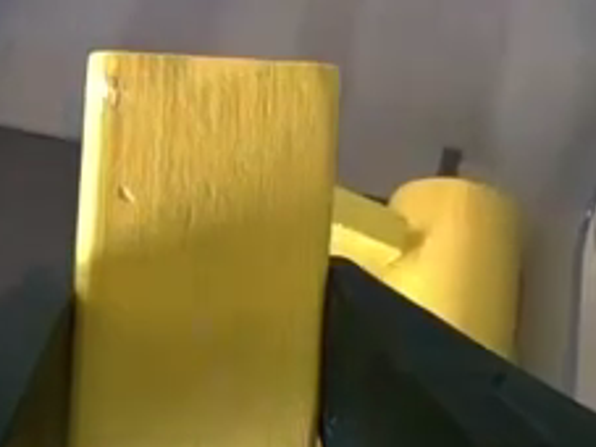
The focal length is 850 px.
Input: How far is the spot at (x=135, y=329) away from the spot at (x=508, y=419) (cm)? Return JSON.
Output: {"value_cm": 3.9}
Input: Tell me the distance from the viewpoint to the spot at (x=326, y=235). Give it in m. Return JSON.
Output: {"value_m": 0.097}
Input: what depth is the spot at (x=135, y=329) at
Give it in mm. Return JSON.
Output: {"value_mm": 93}
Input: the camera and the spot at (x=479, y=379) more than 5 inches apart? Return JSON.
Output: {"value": false}
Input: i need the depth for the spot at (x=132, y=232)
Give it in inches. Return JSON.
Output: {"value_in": 3.6}
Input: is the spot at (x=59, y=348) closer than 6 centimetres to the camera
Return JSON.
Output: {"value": false}
